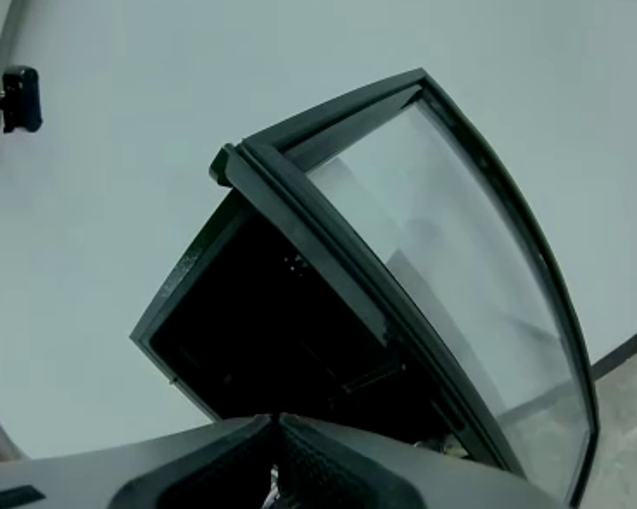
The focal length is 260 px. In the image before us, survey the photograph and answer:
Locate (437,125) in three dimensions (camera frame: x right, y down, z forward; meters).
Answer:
(0.186, -0.200, 0.377)

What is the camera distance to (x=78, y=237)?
80.5 cm

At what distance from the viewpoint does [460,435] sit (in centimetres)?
21.4

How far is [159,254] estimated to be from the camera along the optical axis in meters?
0.76

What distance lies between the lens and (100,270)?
2.714 ft

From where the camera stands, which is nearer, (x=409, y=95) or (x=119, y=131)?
(x=409, y=95)

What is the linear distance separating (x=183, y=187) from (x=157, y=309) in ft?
1.61

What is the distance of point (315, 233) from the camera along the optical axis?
0.18 meters

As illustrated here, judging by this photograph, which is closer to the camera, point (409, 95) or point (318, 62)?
point (409, 95)

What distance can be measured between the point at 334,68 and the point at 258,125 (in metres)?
0.23

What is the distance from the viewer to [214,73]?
58.3cm

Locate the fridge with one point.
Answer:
[278, 321]

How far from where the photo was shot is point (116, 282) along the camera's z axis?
829 mm

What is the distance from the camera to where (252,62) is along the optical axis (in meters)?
0.56

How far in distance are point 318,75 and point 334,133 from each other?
44.7cm

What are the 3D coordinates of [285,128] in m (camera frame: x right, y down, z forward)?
(-0.022, -0.094, 0.184)

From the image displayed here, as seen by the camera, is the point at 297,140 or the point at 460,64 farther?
the point at 460,64

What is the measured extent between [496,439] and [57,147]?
1468 millimetres
